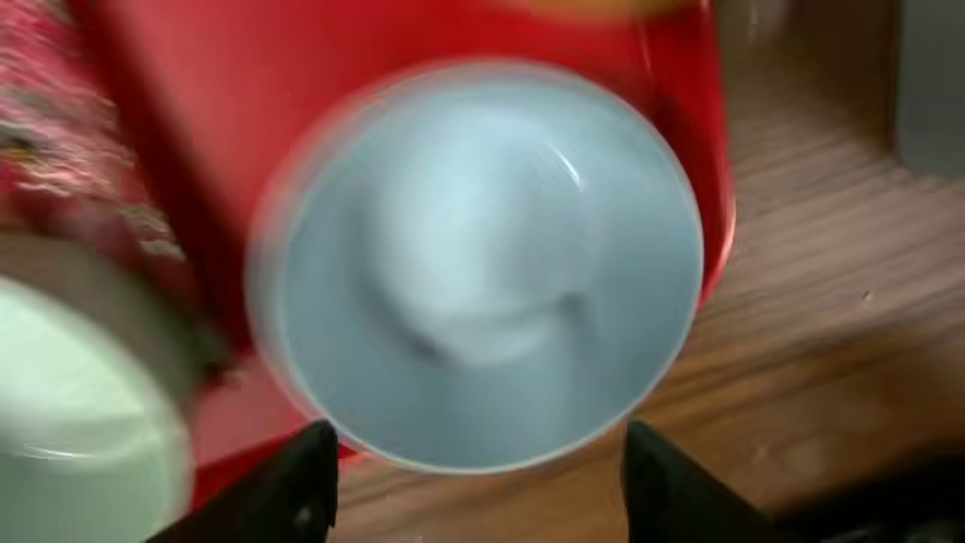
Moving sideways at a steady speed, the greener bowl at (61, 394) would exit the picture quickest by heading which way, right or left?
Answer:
left
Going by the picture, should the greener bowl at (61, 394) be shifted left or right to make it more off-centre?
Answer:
left
